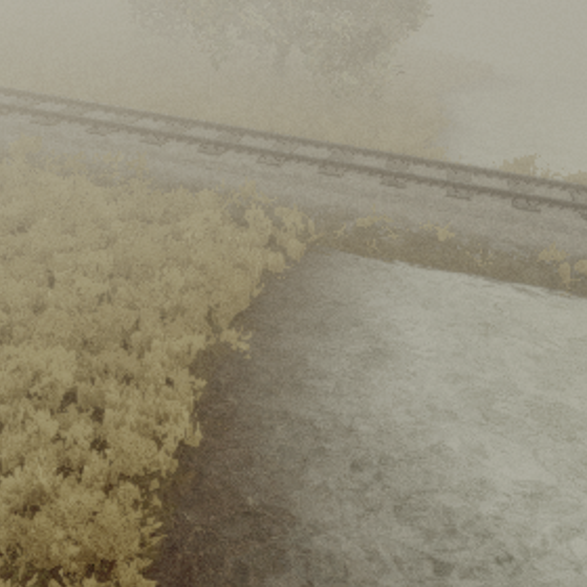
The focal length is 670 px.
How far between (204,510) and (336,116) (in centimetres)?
1698

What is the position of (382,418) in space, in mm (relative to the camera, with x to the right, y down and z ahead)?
(1110, 1598, 8505)

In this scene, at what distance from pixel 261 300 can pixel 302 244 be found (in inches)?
79.7

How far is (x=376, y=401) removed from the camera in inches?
346

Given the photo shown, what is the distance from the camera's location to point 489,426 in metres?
8.74

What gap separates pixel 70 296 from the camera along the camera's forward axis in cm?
922

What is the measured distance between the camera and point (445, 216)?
13919mm

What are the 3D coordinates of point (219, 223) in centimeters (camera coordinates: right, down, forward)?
(-141, -128, 1248)

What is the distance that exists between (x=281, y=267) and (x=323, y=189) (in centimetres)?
331

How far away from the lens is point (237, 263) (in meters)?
11.4

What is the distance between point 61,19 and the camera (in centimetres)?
3466

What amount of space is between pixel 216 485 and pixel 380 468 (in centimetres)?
192

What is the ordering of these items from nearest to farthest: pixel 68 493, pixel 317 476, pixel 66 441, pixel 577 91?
pixel 68 493, pixel 66 441, pixel 317 476, pixel 577 91

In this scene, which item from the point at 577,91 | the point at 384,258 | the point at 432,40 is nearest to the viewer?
the point at 384,258

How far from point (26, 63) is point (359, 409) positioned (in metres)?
21.0

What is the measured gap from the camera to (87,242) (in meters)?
11.1

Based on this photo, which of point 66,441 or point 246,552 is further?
point 66,441

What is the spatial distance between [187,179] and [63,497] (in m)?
9.25

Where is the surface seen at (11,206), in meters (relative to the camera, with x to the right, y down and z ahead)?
(-5.00, -1.51, 11.67)

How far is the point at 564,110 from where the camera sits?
3150 cm

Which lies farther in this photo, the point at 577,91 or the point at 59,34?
the point at 577,91

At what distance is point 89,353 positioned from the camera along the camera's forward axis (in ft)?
26.7

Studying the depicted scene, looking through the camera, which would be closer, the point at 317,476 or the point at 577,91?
the point at 317,476
